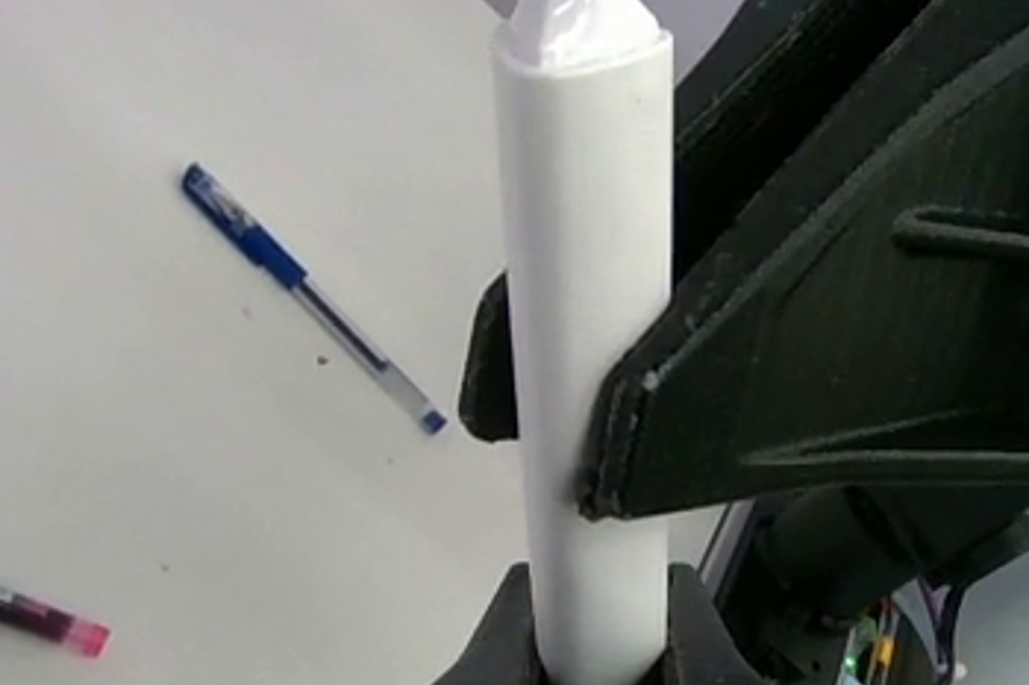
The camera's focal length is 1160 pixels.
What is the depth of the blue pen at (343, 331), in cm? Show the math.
Actual size ≈ 14.7 cm
Endpoints: (185, 174), (439, 427)
Size in pixels = sqrt((439 - 185)^2 + (427 - 174)^2) = 359 px
Distance from the camera = focal length * actual size / size in pixels = 1160 * 14.7 / 359 = 47.5 cm
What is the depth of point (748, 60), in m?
0.110
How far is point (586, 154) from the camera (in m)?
0.077
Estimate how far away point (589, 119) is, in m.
0.075
